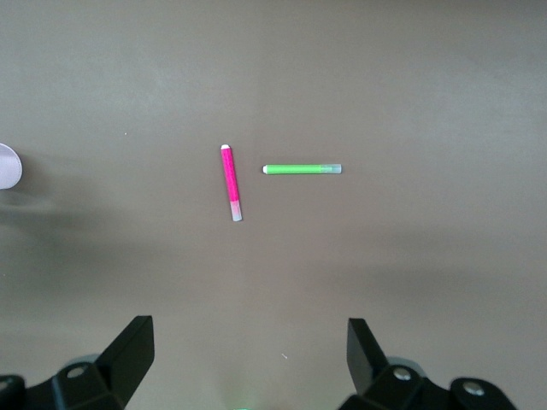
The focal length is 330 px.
Question: What is the depth value of pixel (494, 121) in mm? Format: JSON
Answer: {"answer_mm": 548}

Question: How far from the camera would you say the green pen is in mm? Format: JSON
Answer: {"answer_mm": 565}

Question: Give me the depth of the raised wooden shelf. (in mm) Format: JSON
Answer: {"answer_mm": null}

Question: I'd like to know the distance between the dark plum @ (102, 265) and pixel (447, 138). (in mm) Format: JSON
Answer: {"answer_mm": null}

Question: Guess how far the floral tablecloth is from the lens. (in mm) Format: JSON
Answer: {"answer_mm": null}

